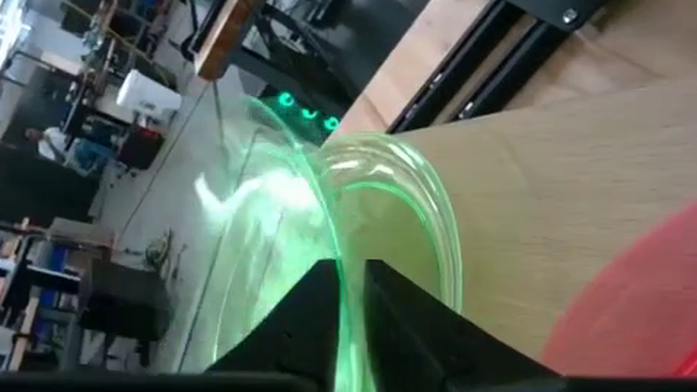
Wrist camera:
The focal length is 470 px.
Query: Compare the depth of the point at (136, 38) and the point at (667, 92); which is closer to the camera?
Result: the point at (667, 92)
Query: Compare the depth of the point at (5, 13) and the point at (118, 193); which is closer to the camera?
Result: the point at (5, 13)
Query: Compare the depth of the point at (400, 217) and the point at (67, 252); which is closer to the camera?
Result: the point at (400, 217)
